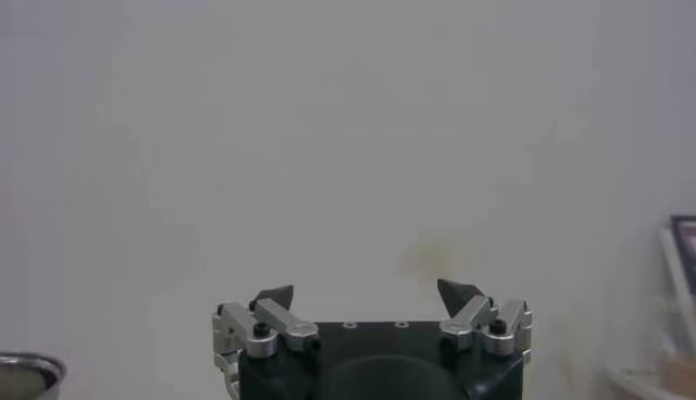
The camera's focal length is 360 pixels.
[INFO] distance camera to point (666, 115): 57.9 cm.
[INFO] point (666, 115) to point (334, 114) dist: 54.2 cm.
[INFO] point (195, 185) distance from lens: 60.5 cm.
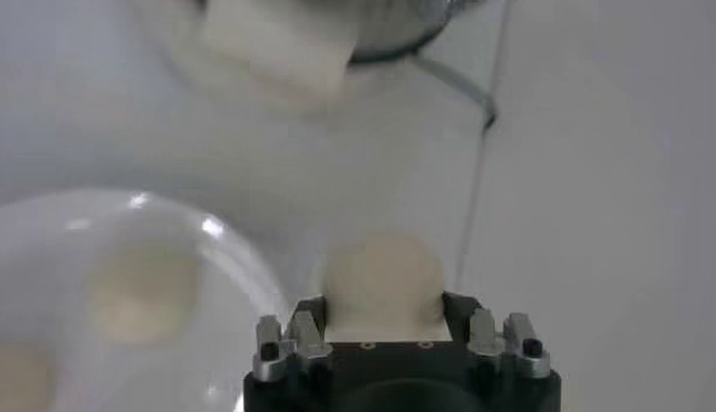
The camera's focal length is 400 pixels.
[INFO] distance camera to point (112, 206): 33.2 cm.
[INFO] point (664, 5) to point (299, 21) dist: 87.7 cm.
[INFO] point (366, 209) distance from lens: 45.9 cm.
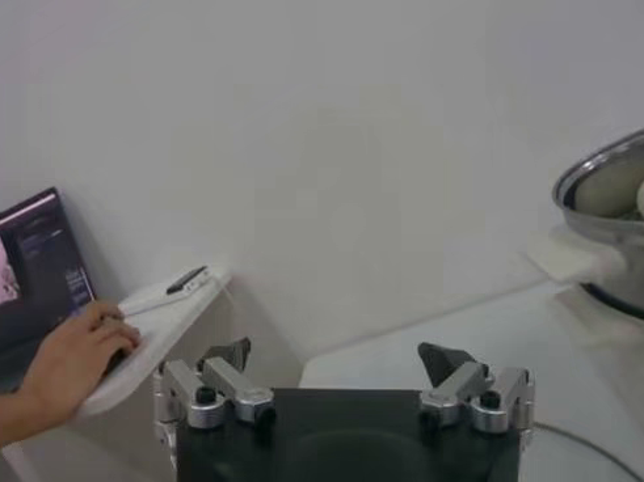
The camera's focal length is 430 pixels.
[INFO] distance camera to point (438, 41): 59.3 cm.
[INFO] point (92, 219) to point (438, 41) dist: 63.3 cm.
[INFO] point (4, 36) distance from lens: 67.4 cm.
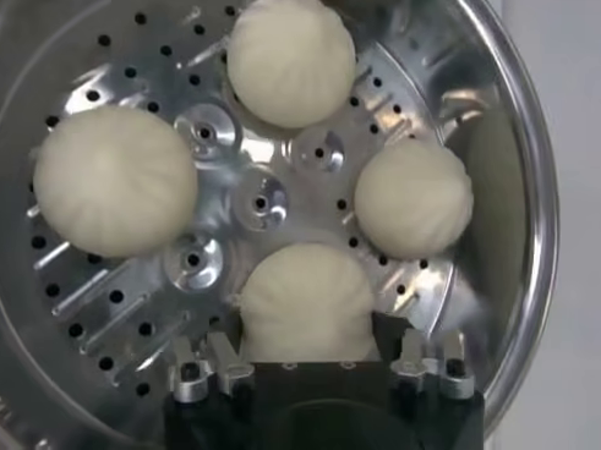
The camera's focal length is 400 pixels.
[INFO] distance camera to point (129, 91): 22.3 cm.
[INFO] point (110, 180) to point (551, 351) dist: 42.1 cm.
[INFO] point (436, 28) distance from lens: 24.1 cm.
